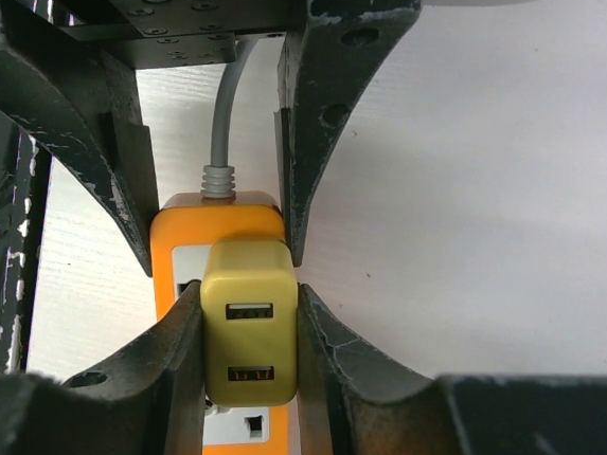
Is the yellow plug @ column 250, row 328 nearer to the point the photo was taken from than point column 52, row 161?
yes
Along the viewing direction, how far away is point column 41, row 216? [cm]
23.0
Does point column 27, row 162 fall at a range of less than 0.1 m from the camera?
no
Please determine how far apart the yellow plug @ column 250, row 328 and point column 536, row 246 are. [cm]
17.1
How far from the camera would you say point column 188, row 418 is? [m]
0.088
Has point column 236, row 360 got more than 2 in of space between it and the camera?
yes
